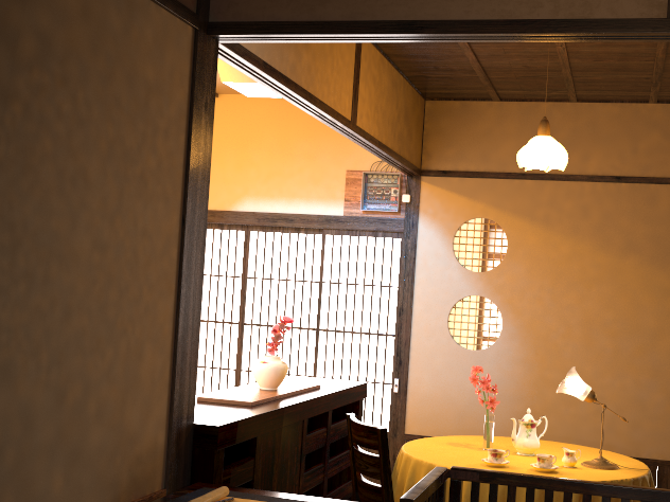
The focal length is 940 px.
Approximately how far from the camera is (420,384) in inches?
283

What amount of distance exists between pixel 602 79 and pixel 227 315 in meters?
5.06

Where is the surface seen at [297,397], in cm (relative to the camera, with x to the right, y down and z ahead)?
(-19, 73, 467)

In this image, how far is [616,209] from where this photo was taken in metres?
6.84

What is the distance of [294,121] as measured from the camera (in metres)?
7.63

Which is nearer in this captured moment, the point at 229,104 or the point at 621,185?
the point at 621,185

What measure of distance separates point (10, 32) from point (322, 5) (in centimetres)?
128

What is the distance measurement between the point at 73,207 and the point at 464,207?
4713mm

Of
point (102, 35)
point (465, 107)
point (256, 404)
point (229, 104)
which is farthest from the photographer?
point (229, 104)

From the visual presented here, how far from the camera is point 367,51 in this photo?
224 inches

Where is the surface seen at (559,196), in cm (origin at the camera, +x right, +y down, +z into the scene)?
(168, -41, 697)

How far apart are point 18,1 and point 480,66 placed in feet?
13.3

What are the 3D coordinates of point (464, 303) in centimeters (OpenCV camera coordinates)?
(142, 57, 1021)

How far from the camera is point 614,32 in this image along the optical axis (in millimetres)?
3136

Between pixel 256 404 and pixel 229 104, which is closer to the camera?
pixel 256 404

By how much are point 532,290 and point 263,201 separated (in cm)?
228

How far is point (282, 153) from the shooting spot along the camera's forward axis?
764cm

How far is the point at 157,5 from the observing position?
10.6 feet

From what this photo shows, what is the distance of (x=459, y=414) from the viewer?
709 centimetres

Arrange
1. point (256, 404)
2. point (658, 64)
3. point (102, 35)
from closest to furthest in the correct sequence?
point (102, 35), point (256, 404), point (658, 64)

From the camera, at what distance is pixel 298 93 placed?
4556mm

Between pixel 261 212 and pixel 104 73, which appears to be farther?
pixel 261 212

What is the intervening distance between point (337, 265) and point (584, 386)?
272 cm
